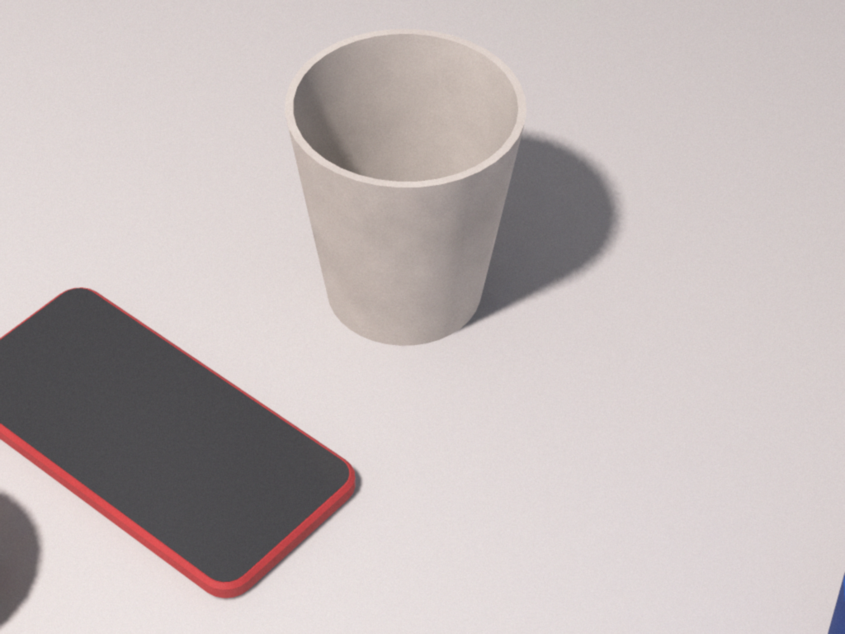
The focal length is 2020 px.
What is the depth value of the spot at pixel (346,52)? Somewhere near 75.4 cm.
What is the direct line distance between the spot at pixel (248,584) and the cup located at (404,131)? They're about 19.4 cm apart.
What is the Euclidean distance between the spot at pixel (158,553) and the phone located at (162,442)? Close to 4.6 cm.
